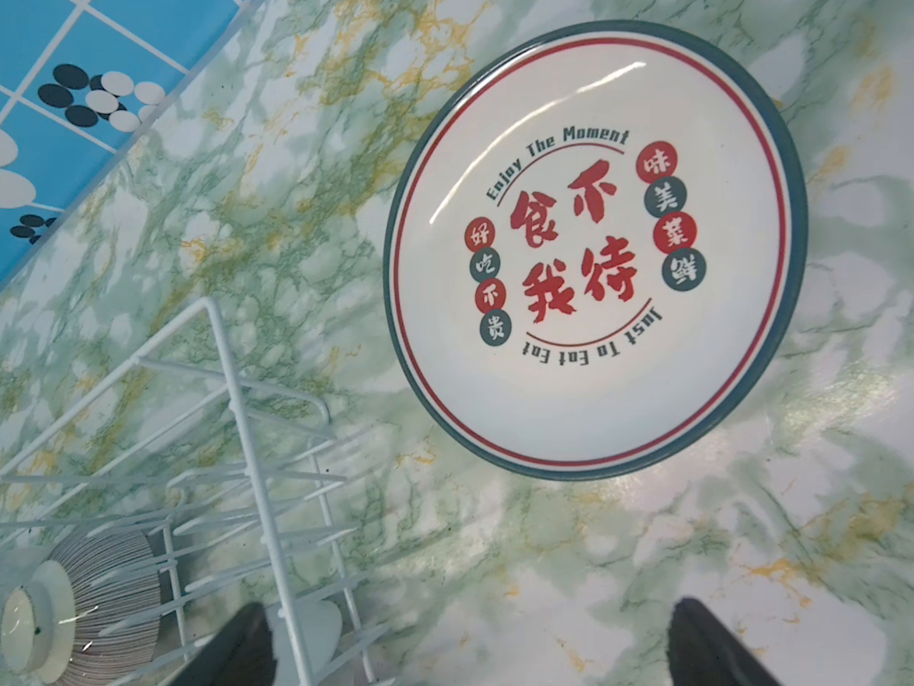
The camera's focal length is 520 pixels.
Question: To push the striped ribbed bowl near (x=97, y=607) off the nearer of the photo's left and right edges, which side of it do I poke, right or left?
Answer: right

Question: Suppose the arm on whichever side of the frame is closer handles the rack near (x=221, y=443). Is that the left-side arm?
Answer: yes

